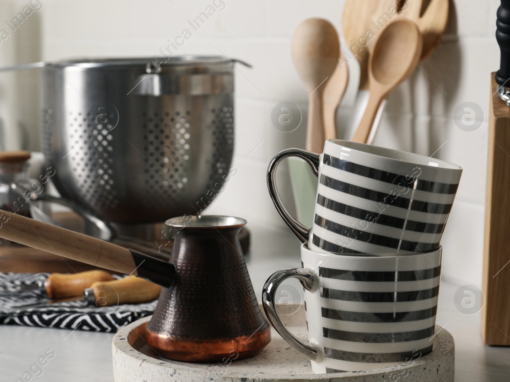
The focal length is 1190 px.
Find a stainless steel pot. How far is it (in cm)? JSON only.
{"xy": [139, 134], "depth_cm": 135.7}
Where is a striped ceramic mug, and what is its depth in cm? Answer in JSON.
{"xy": [373, 199], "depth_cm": 84.0}
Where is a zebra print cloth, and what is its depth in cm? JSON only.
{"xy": [10, 295], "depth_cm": 119.0}
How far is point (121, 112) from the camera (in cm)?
135.4
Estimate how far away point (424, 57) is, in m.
1.249
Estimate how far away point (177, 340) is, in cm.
90.5
